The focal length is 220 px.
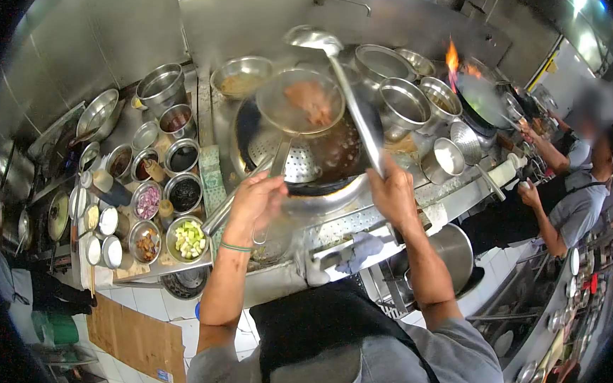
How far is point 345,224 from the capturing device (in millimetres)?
697

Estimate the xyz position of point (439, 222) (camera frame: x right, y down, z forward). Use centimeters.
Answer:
(47.8, 11.9, 67.5)

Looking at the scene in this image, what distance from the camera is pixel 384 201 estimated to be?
0.341 metres

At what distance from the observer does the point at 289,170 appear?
54.7cm

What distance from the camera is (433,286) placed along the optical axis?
1.108 ft

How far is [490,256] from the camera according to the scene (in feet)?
4.290

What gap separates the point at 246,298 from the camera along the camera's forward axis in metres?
0.546

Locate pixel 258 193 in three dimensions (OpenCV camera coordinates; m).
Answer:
(-0.078, 0.003, 0.350)

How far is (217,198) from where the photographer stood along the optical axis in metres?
0.667

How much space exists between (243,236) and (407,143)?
2.573 ft

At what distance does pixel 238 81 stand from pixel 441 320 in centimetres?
111.7

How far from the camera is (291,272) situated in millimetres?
577

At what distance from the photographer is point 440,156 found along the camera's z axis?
28.75 inches

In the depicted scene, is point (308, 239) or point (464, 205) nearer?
point (308, 239)

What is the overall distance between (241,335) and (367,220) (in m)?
1.019

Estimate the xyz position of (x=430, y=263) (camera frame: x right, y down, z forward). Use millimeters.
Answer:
(227, 136, 340)

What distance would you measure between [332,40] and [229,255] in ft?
1.456

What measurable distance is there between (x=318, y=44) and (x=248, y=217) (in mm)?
341

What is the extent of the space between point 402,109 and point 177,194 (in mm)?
941
